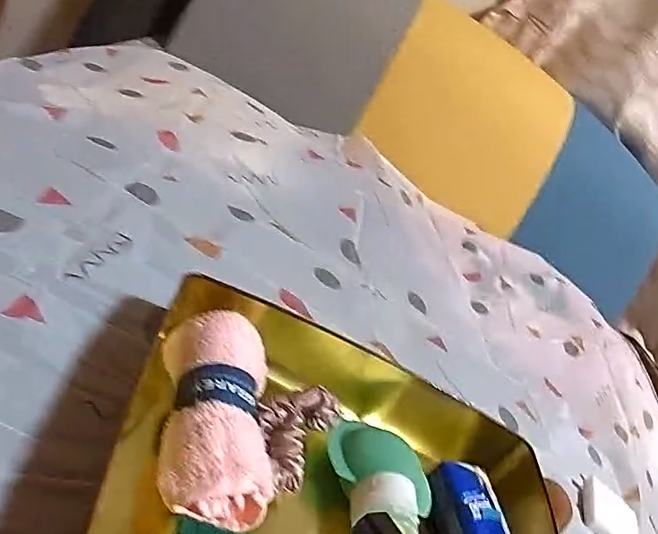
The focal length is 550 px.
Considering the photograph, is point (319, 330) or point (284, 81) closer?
point (319, 330)

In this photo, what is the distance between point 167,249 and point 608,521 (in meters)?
0.495

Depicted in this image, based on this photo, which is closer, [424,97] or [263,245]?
[263,245]

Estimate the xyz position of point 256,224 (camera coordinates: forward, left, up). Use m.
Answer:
(0.508, 0.066, 0.039)

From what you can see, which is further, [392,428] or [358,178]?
[358,178]

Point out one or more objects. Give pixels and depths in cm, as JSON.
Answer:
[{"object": "blue packet", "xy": [474, 520], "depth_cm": 30.3}, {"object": "white block", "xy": [609, 515], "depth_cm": 47.6}, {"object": "rolled pink towel", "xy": [210, 430], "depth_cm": 22.6}, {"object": "scrunchie", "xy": [291, 421], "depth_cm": 28.6}, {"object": "green-lidded jar", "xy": [380, 470], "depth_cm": 27.7}]

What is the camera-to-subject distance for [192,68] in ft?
2.678

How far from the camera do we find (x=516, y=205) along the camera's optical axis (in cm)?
108.1

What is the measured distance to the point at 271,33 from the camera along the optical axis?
96.7cm

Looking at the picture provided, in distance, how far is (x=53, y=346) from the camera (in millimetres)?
265

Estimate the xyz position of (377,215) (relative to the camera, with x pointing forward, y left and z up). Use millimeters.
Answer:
(691, -62, 65)

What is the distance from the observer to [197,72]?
2.662 ft

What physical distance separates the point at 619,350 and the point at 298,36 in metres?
0.775

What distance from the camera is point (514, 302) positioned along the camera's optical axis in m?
0.870

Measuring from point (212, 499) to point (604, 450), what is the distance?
2.036ft

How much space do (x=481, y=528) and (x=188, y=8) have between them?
0.975 metres

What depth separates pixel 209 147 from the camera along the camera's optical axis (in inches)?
23.02

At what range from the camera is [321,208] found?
625 millimetres
